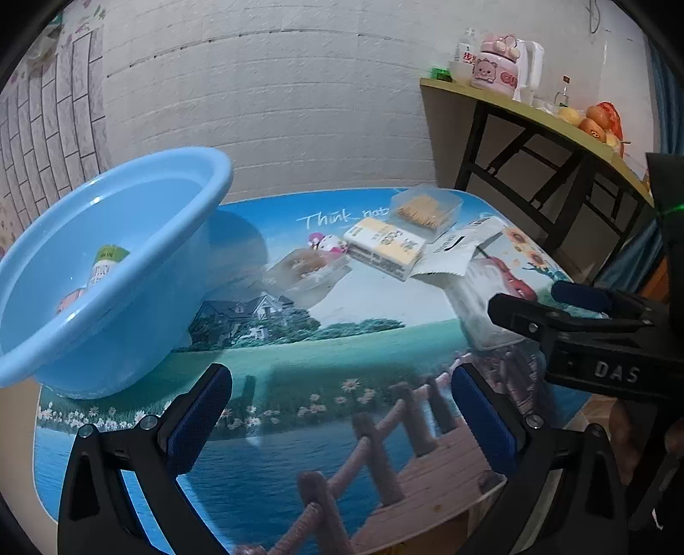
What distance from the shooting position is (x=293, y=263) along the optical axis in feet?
0.645

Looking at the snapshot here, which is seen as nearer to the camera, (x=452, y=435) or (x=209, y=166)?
(x=452, y=435)

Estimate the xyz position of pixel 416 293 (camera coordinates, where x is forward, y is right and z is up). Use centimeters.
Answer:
(20.8, 6.1, -0.3)

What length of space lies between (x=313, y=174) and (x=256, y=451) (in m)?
0.749

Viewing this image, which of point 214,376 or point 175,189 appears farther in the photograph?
point 175,189

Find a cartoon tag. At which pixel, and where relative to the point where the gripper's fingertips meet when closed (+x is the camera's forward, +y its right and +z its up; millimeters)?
[331,244], offset (89, -8, 72)

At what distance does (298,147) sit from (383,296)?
62.3 centimetres

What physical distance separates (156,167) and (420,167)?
80.6 cm

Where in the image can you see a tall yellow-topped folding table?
(546, 124)

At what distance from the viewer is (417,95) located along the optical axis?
60.1 centimetres

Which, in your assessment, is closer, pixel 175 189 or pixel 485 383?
pixel 485 383

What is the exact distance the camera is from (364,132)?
667mm

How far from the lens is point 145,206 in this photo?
208 millimetres

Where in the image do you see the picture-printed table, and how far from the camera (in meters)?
(299, 363), 0.157 meters

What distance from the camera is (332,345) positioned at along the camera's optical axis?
0.551ft

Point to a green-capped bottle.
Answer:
(104, 267)

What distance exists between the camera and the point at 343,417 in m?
0.133

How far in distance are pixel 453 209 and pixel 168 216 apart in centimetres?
31.8

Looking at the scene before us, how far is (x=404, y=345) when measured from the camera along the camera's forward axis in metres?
0.171

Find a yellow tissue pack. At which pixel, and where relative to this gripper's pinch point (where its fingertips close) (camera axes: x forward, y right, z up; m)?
[384, 248], offset (0.083, 0.036, 0.069)

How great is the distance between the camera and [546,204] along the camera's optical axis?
50.3 centimetres

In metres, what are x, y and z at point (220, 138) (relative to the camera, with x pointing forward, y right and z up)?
(0.566, -0.323, 0.404)
